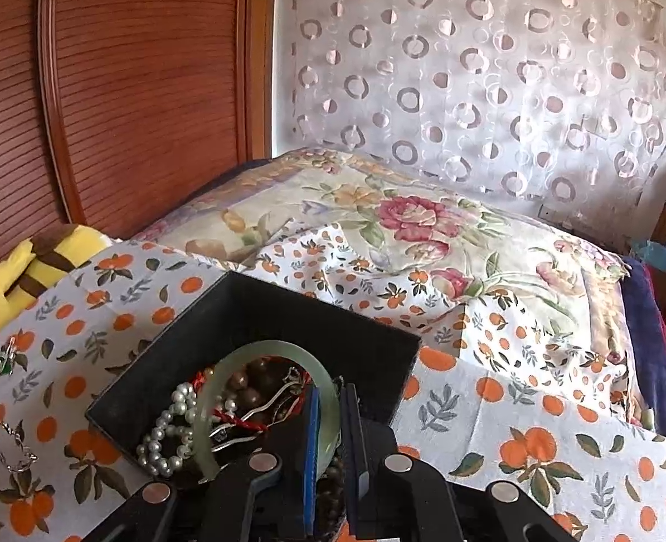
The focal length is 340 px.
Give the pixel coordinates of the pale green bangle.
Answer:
(269,349)

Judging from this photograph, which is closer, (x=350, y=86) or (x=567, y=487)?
(x=567, y=487)

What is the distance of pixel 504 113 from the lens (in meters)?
1.532

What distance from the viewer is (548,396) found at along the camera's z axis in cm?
20.2

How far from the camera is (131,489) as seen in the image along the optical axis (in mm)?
141

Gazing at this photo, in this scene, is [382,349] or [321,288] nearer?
[382,349]

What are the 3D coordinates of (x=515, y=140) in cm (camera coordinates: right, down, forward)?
(97.8, -73.0, 158.4)

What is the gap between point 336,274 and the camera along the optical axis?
727 mm

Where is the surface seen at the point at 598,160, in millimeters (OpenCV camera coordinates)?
(1416, -644, 1369)

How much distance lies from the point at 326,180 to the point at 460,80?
107.5 cm

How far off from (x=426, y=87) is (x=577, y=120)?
845mm

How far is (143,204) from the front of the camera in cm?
89.2

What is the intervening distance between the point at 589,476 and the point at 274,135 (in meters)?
2.383

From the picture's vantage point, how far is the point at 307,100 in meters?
1.989

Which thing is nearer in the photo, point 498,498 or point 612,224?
point 498,498

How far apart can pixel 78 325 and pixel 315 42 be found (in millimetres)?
2088

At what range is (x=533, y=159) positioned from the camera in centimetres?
158.3

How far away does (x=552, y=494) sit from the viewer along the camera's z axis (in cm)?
14.4

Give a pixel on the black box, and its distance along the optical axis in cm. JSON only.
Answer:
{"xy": [242, 318], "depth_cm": 21.9}
